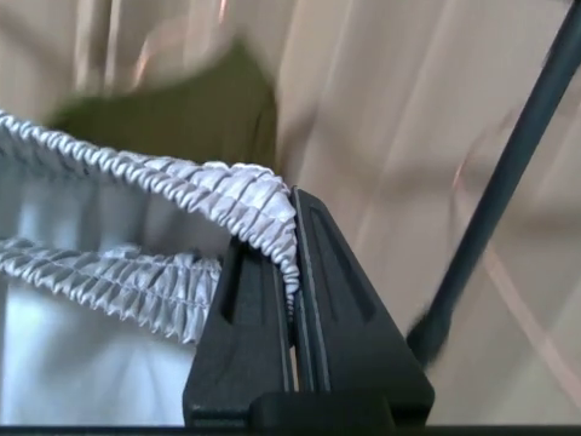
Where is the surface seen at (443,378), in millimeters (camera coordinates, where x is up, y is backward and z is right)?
(-258, -651, 245)

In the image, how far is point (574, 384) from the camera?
2.014 feet

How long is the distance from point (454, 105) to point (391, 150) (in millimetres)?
87

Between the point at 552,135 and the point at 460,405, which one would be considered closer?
the point at 552,135

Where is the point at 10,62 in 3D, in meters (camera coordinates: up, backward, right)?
(0.242, -0.567, -0.434)

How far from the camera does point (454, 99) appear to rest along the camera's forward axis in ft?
1.589

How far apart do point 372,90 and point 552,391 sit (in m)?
0.530

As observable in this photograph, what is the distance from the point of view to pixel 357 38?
47.8cm

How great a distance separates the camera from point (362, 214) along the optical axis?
1.845 ft

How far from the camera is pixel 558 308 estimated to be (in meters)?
0.569

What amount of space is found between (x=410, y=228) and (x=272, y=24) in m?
0.322

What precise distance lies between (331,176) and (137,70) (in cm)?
31.3

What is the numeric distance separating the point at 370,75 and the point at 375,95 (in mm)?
24

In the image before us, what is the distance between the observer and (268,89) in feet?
1.698

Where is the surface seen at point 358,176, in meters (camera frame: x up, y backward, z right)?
(0.056, -0.541, 0.092)

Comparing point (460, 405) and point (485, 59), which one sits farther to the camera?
point (460, 405)

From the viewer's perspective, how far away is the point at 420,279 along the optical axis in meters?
0.582

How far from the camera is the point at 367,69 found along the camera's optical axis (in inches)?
19.22

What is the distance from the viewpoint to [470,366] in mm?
633

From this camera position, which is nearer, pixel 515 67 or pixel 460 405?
pixel 515 67

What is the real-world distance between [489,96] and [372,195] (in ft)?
0.586
